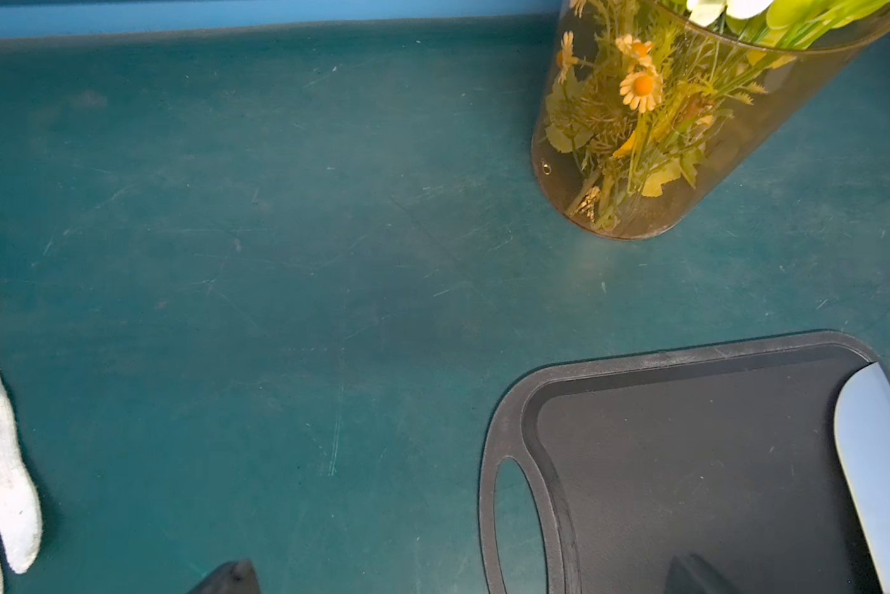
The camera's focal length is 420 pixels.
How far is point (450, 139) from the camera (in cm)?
34.4
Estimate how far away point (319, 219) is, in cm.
31.7
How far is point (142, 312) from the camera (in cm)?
29.0
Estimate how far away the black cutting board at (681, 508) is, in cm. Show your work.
Actual size ~ 25.0 cm
Opposite edges: (479, 519), (850, 500)
Size in pixels = sqrt((850 - 479)**2 + (519 - 500)**2) = 371 px
Depth = focal length * actual size / size in pixels = 420 * 25.0 / 371 = 28.3 cm
